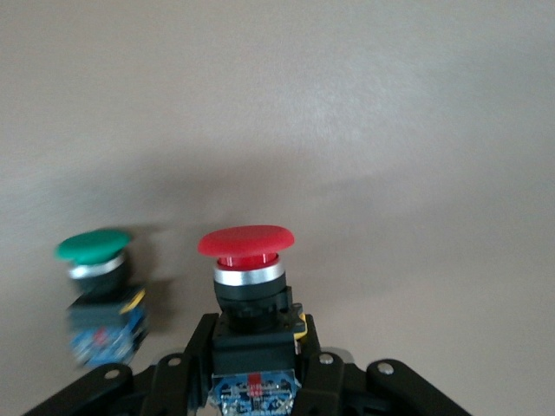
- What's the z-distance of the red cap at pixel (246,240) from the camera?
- 13.7 centimetres
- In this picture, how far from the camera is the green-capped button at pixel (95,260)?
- 19.7 centimetres
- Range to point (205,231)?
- 21.9 centimetres
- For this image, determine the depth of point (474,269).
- 22.6 centimetres
